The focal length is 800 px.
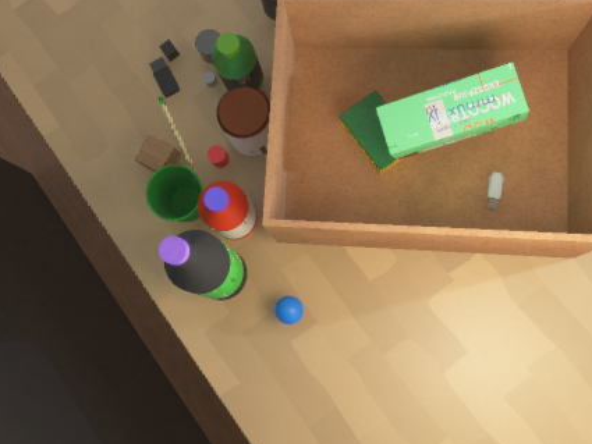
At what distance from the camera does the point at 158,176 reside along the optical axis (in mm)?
1093

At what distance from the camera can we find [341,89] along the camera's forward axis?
116.9 cm

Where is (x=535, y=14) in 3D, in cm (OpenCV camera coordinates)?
(30.2, -26.3, 103.3)

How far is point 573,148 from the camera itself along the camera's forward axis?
1.101 metres

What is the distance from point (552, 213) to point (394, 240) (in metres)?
0.238

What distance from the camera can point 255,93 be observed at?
106.7cm

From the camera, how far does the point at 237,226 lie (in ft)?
3.465

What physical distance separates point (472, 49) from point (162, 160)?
0.471 meters

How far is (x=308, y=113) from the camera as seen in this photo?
3.830 feet

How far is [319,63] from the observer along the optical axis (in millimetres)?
1177

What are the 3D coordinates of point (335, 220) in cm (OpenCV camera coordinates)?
(5.5, -0.2, 114.1)

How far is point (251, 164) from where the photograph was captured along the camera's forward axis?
45.91 inches

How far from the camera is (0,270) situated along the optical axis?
50.72 inches

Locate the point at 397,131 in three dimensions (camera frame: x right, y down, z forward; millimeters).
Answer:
(129, -115, 1029)
